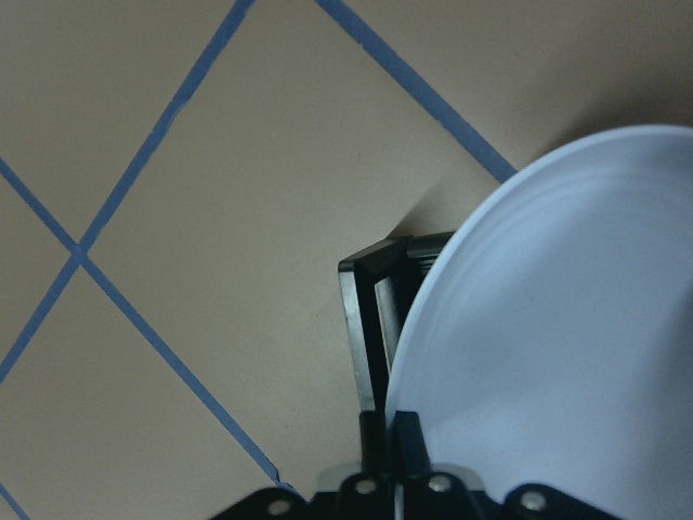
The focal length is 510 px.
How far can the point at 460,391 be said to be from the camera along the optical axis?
192 mm

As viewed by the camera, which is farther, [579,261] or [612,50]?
[612,50]

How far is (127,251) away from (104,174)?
0.053m

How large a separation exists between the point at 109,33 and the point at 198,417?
25.4cm

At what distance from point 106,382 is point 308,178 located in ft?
0.734

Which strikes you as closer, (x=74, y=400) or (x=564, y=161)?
(x=564, y=161)

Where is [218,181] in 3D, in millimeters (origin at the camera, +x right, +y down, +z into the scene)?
(-83, -47, 308)

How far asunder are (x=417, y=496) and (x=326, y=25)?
23.2 centimetres

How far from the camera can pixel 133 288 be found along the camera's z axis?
1.143ft

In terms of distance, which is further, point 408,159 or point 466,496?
point 408,159

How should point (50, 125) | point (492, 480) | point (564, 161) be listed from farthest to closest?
point (50, 125)
point (492, 480)
point (564, 161)

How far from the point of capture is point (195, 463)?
361 millimetres

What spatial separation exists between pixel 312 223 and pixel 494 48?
132 millimetres

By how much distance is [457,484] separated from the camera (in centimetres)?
11.8

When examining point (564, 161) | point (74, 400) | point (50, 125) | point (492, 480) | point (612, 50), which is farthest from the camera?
point (74, 400)

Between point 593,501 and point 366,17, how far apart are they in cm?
24.4

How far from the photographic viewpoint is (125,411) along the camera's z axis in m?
0.373

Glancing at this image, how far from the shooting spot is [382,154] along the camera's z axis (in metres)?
0.271

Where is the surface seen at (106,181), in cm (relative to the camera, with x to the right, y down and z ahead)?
(-16.5, -5.1, 33.5)

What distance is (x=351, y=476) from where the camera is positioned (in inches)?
4.82

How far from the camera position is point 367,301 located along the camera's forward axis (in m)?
0.209

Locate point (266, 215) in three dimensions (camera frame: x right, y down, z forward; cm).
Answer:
(-5.3, -2.6, 30.2)

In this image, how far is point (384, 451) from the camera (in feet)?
0.452
